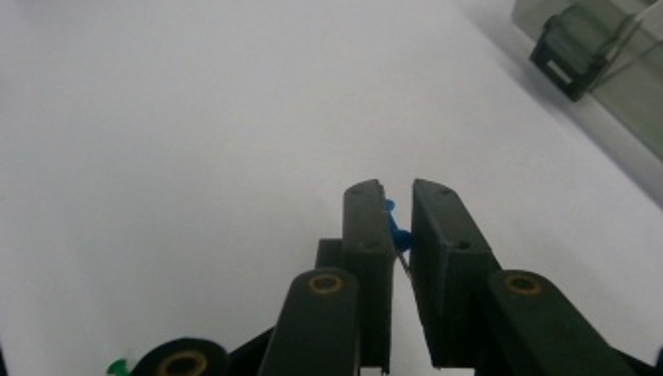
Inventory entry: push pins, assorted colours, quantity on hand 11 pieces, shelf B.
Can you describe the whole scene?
The view looks past a dark gripper onto a mostly empty, pale surface. A small blue item sits between the gripper's fingertips, and a bit of something green shows at the bottom left. Part of a see-through container with a dark latch is in the upper right corner.
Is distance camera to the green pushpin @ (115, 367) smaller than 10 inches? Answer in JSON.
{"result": true}
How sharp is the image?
Somewhat soft and grainy
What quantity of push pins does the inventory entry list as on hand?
The entry lists 11 pieces on hand.
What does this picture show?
A dark two-fingered gripper is positioned over a small blue object on a pale surface, with a clear plastic container and a small green object at the edges of the view.
